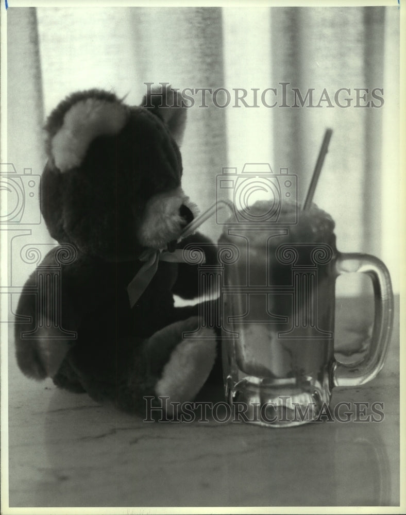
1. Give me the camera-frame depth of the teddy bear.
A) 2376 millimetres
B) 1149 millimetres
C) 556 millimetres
C
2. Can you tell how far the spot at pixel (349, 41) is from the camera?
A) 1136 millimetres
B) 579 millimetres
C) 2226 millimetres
B
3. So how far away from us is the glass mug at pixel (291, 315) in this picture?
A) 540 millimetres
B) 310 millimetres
A
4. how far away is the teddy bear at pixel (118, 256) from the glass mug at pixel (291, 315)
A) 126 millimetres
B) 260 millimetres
A
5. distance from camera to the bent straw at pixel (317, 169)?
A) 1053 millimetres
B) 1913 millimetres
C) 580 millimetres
C
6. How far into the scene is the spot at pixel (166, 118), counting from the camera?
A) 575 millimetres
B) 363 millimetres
A
